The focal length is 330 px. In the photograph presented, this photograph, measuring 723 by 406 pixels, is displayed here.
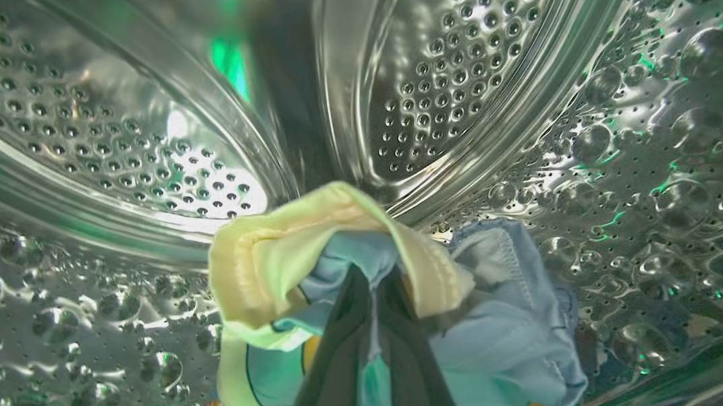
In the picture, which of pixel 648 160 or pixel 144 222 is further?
pixel 144 222

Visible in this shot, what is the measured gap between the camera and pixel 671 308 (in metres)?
0.164

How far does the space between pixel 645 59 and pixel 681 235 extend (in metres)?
0.109

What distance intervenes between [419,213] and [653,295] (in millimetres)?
186

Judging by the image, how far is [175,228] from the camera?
31.5 cm

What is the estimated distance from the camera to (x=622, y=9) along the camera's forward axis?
8.06 inches

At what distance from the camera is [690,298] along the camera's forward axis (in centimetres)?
15.9

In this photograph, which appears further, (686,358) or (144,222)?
(144,222)

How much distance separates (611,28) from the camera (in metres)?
0.213

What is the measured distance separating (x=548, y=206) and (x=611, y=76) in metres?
0.093

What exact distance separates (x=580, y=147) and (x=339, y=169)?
7.48 inches

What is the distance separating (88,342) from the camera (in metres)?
0.222

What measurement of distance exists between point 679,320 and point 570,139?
0.442ft

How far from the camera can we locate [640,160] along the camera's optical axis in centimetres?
19.7

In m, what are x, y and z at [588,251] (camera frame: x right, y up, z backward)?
(0.146, -0.031, -0.208)

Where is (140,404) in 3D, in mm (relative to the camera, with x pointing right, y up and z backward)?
(-146, -133, -207)

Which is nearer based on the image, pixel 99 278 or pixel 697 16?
pixel 697 16

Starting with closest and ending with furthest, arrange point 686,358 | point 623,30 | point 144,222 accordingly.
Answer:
1. point 686,358
2. point 623,30
3. point 144,222

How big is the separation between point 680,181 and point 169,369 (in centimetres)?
34.7

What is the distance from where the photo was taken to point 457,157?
308mm

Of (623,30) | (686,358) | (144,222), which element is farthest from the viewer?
(144,222)

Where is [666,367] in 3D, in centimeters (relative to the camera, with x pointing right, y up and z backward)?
(15.8, -8.5, -15.7)

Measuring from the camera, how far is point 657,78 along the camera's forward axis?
193mm
